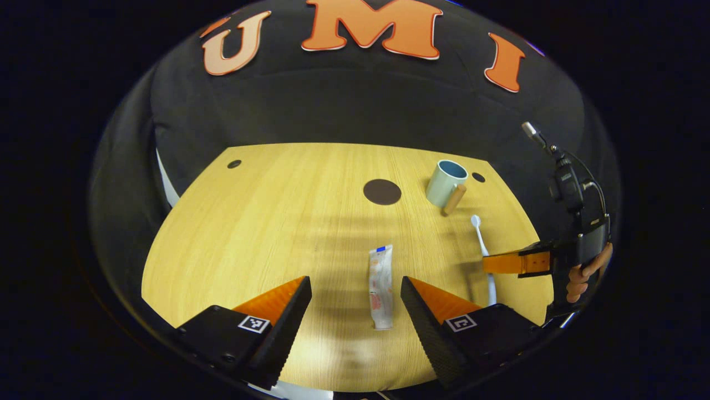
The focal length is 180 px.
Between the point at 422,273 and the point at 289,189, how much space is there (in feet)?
1.14

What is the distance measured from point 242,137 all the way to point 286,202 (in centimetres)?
46.9

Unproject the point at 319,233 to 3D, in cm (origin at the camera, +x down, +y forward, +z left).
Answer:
(6.2, 31.8, 6.5)

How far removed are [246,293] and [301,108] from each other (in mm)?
571

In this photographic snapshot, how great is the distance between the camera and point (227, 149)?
1.851 feet

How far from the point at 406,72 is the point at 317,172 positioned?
1.374 ft

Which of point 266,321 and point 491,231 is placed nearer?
point 266,321

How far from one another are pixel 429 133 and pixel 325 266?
54.3cm

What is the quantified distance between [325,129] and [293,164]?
0.18 metres

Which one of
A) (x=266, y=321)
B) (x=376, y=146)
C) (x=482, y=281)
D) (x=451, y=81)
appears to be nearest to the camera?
(x=266, y=321)

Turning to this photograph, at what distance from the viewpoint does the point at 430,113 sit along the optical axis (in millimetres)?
450

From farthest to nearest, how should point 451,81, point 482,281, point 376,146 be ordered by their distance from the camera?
point 376,146, point 451,81, point 482,281

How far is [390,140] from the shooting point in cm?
56.0

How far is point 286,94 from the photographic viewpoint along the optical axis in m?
0.43

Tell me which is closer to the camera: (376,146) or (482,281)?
(482,281)

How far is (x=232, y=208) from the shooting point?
345 mm

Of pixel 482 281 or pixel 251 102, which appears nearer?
pixel 482 281

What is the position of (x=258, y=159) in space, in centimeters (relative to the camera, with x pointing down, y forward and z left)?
(-16.1, 49.8, 31.0)

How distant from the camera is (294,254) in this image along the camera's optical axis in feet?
0.93

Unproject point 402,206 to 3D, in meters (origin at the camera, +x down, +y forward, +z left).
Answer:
(0.009, 0.375, -0.104)

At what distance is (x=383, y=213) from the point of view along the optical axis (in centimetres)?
36.0

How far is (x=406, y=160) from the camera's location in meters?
0.52

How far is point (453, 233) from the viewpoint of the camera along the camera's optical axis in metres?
0.33
